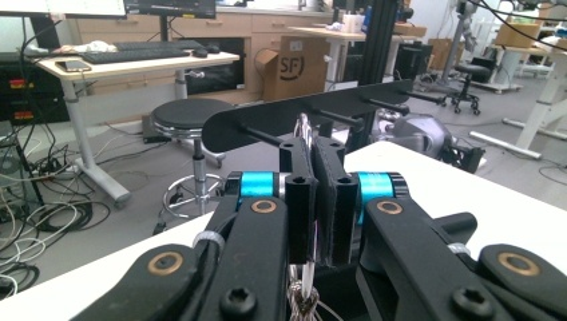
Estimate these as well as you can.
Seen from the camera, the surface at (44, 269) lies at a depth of 1.03 m.
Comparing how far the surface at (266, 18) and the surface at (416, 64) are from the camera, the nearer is the surface at (266, 18).
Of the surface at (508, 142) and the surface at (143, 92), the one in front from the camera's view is the surface at (143, 92).
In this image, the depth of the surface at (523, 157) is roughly 2.08 m.
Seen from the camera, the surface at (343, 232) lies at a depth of 0.09 m.
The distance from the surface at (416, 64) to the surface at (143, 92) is 3.07 m.
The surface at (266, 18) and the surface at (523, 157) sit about 2.30 m from each other.
